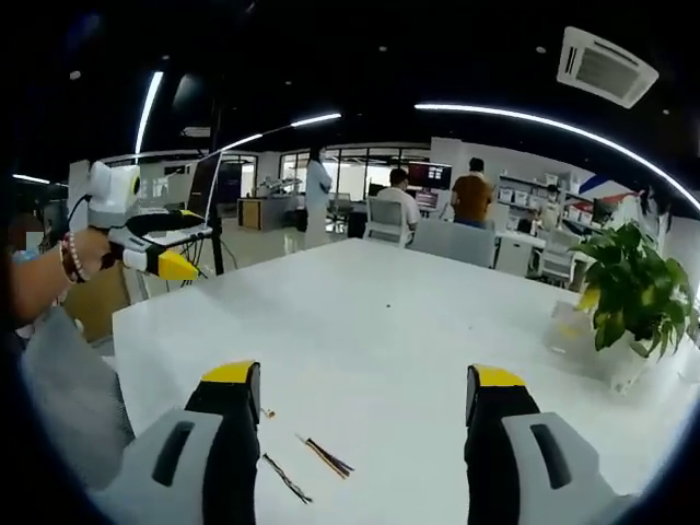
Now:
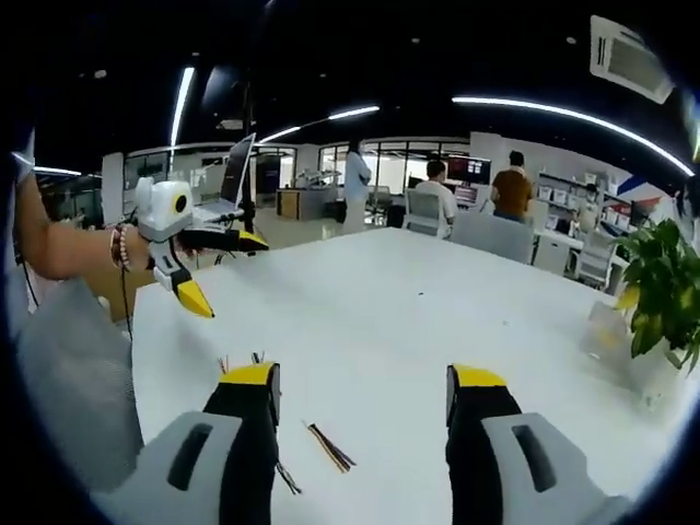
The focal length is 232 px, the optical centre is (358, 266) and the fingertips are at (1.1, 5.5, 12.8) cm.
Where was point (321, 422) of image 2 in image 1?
[316, 436]
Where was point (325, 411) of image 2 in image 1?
[317, 423]
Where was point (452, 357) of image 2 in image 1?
[429, 362]
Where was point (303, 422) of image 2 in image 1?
[299, 437]
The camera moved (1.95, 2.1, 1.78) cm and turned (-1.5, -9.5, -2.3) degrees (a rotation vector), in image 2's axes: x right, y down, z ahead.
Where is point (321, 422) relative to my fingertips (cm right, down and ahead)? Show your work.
Match in image 1: (316, 436)
Lens distortion: too large to triangulate
Estimated depth ≈ 21.4 cm
Right of the camera ≈ -4.1 cm
Down from the camera ≈ 17.5 cm
Offset = (right, down, depth) − fingertips = (-4.1, 17.5, 21.4) − (1.1, 5.5, 12.8) = (-5.2, 12.0, 8.6) cm
If I closed now, would that point be between the fingertips? no
